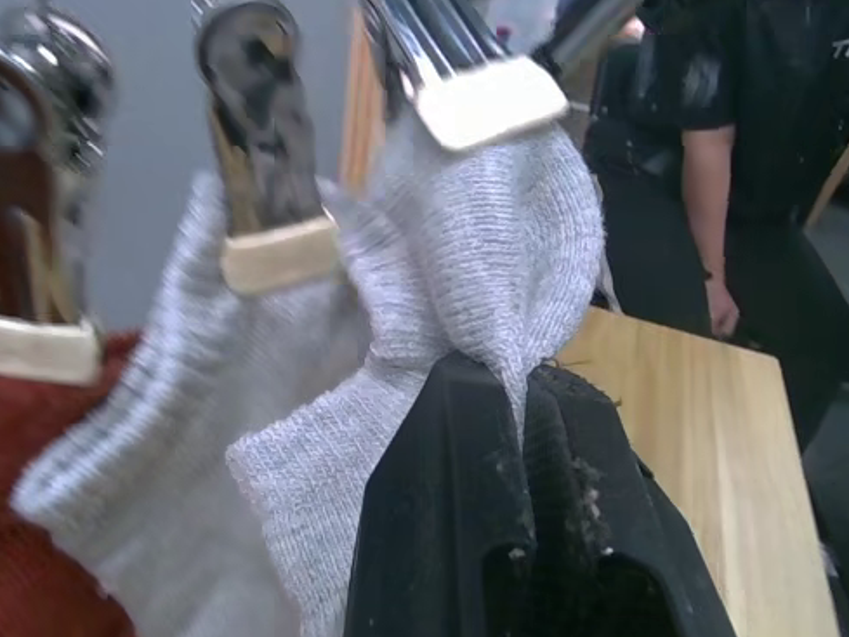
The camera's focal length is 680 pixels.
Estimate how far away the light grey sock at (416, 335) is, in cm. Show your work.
Actual size ~ 7.3 cm
Edge pixels: (280, 576), (531, 134)
Size in pixels = sqrt((531 - 280)**2 + (576 - 134)**2) = 508 px
Depth = focal length * actual size / size in pixels = 680 * 7.3 / 508 = 9.8 cm
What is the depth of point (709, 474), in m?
0.40
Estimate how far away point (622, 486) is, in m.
0.07
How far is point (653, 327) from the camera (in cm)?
53.3
